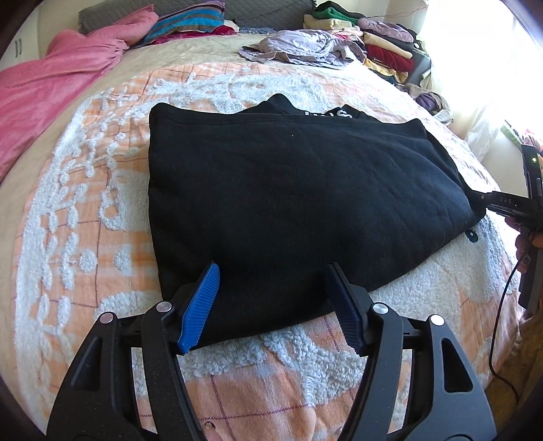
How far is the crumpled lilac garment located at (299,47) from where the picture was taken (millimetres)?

548 mm

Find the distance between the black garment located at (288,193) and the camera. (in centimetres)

15 cm

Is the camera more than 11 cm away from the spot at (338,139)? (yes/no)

yes

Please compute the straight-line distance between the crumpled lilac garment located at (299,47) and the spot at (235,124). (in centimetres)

63 cm

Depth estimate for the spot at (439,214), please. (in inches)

6 in

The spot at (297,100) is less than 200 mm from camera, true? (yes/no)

no

